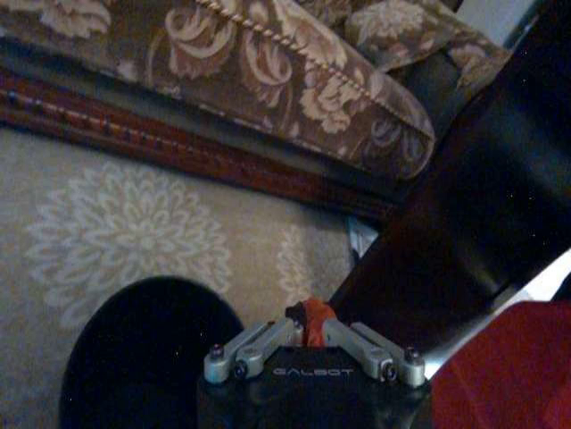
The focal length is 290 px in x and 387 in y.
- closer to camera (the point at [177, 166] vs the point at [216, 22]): The point at [216, 22].
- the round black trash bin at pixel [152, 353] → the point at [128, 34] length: 43.0 centimeters.
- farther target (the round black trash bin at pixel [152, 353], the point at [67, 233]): The point at [67, 233].
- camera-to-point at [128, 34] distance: 53.4 centimeters.
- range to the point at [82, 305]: 57.1 centimeters.
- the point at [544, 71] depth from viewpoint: 50.3 centimeters.
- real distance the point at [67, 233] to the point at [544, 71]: 95.7 centimeters.
